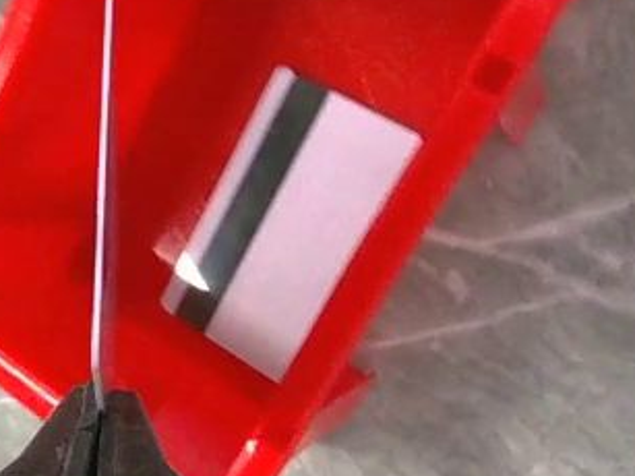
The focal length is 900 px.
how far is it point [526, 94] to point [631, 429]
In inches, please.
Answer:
3.7 in
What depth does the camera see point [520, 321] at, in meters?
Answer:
0.268 m
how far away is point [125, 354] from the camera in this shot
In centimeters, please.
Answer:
26.9 cm
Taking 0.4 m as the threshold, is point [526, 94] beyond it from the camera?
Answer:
no
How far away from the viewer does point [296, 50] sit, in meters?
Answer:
0.281 m
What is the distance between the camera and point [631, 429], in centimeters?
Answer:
26.1 cm
